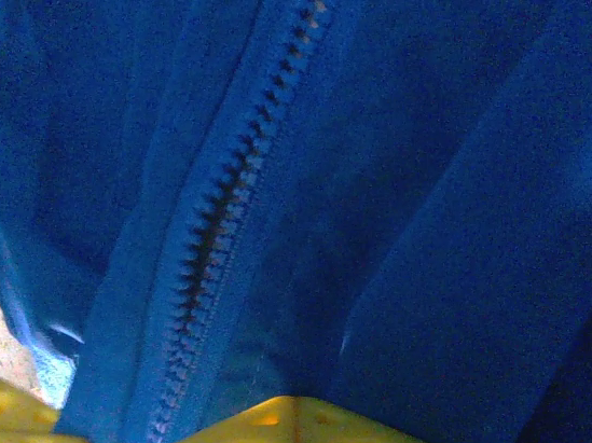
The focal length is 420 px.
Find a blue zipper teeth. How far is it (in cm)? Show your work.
Location: (229, 199)
Endpoints: (199, 212), (241, 228)
Apparent span = √((241 − 199)² + (228 − 212)²) = 45 px
Physical span ≈ 1.0 cm
Depth = focal length × physical span ÷ apparent span = 420 × 1.0 ÷ 45 = 9.3 cm
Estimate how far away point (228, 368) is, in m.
0.10
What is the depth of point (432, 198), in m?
0.07
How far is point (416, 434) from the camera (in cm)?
7.6
